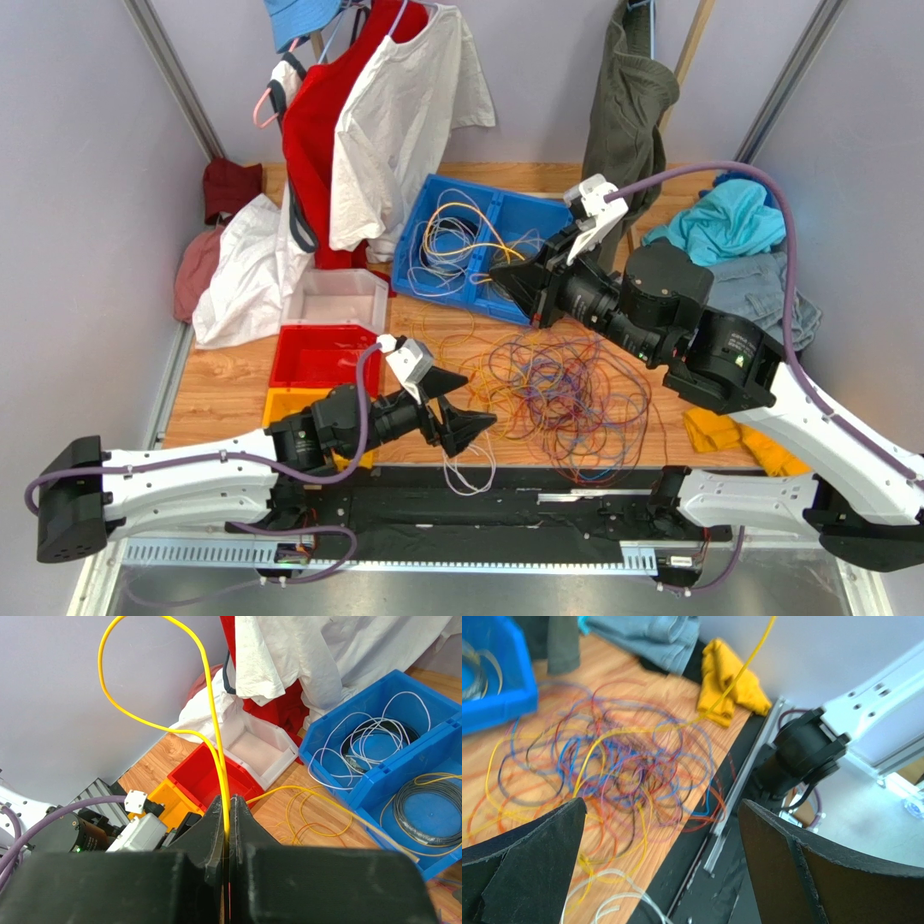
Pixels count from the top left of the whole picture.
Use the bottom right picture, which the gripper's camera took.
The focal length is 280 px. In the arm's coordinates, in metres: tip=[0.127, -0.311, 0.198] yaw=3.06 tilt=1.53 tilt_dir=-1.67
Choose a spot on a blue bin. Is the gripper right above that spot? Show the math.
Blue bin: pixel (462, 721)
Going straight down, the gripper lands at: (598, 894)
Error right in the picture ≈ -0.180 m
Error up in the picture ≈ 0.149 m
Picture right, in the arm's axes = (cos(yaw), sin(yaw)) = (cos(3.06), sin(3.06)) = (-0.997, 0.082)
Picture up, in the arm's axes = (-sin(yaw), cos(yaw)) = (-0.082, -0.997)
Move = error right · picture right + error up · picture up = -0.180 · (-0.997, 0.082) + 0.149 · (-0.082, -0.997) = (0.167, -0.163) m
New position = tip + move = (0.127, -0.311) + (0.167, -0.163) = (0.294, -0.474) m
Length of the move = √(0.167² + (-0.163)²) = 0.233 m
Lined up (within 0.02 m)? 0.233 ≥ 0.02, so no
